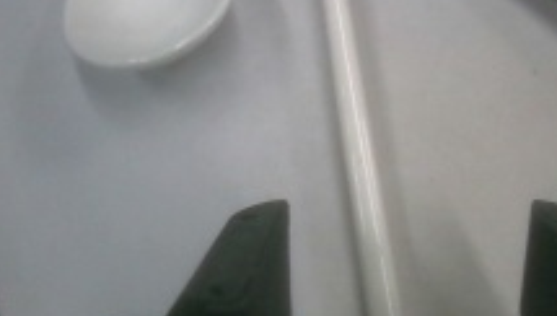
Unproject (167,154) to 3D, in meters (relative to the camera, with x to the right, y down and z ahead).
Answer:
(-0.027, -0.001, 0.148)

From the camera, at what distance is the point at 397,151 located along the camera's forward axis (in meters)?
0.136

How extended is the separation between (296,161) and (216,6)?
0.137ft

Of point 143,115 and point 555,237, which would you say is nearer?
point 555,237

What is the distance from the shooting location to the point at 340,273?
129 mm

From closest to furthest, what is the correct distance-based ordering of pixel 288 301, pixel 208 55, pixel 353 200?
pixel 288 301 < pixel 353 200 < pixel 208 55

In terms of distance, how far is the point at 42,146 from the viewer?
15.6 centimetres

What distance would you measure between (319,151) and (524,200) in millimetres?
50

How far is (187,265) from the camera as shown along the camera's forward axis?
0.137 meters

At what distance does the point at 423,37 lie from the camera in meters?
0.144

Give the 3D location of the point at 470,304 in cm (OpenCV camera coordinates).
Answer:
(4.3, 3.3, 12.1)

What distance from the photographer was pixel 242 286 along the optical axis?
7.3 centimetres

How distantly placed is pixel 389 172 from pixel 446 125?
0.060ft

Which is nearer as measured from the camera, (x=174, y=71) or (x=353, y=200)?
(x=353, y=200)

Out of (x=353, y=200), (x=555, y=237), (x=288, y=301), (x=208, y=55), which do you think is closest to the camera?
(x=555, y=237)

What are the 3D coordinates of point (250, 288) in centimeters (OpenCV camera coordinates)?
(-0.4, 1.7, 7.3)

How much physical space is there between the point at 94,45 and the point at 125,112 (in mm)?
21

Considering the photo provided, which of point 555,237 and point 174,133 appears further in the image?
point 174,133

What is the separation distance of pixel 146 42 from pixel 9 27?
0.176ft

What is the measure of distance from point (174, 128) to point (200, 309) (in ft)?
0.280

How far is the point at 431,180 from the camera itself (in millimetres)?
132

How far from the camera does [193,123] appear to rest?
0.149m

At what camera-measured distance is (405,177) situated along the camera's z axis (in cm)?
13.3
